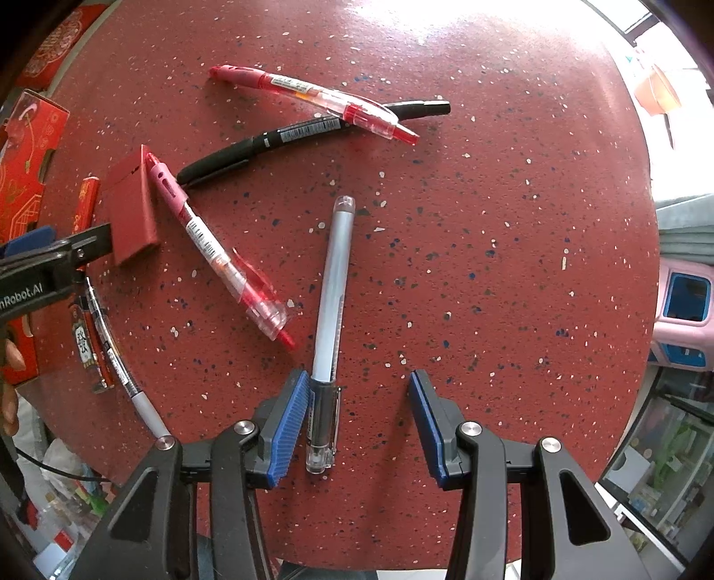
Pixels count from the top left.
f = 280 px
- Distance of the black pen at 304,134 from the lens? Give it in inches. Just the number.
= 4.3
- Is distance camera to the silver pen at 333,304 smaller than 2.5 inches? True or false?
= false
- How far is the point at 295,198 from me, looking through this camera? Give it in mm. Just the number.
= 116
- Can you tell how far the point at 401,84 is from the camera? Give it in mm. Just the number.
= 109
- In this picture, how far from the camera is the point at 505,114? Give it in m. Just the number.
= 0.111
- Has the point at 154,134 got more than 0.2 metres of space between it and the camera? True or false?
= false
